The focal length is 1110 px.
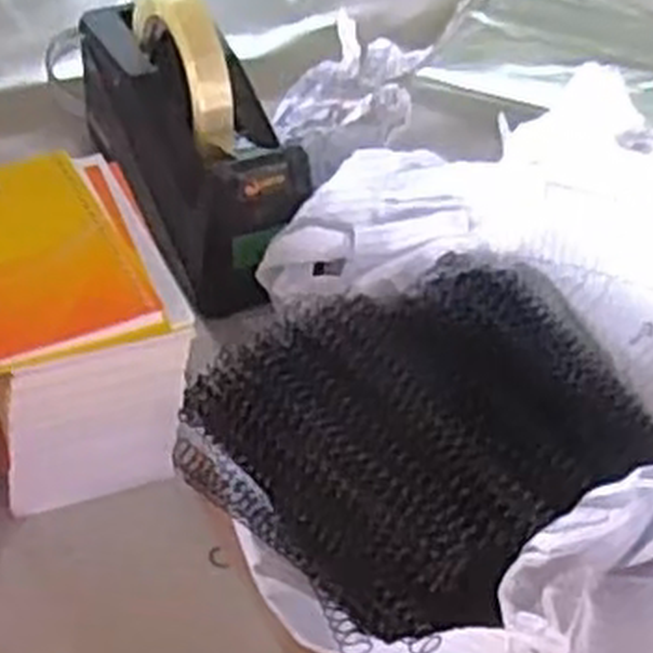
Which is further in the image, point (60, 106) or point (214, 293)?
point (60, 106)

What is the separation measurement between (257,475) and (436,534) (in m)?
0.087

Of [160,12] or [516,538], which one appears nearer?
[516,538]

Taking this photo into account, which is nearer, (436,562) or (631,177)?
(436,562)

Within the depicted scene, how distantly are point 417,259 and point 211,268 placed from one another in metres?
0.109

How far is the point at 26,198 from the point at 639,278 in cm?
29.6

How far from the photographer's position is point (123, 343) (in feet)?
1.556

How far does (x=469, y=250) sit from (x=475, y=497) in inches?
6.45

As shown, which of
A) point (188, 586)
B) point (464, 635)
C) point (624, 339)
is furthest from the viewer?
point (624, 339)

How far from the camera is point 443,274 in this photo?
0.572m

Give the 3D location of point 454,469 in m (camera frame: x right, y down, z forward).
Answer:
(0.054, 0.061, 0.472)

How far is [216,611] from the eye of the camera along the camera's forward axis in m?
0.481

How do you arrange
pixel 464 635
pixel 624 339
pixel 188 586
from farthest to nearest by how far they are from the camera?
pixel 624 339 > pixel 188 586 > pixel 464 635

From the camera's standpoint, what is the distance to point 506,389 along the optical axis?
521 mm

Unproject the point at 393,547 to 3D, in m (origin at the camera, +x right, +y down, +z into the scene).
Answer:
(0.027, 0.089, 0.445)

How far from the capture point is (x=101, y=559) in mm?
497

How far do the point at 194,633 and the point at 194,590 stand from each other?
0.86 inches

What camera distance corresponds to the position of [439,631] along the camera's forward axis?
42.9cm

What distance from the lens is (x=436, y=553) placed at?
44.3 centimetres

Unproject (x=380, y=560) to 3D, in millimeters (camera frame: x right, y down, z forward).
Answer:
(22, 94, 445)

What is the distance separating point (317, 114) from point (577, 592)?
0.331m

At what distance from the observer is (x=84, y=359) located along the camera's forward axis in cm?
47.3

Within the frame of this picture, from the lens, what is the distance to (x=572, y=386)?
1.760ft
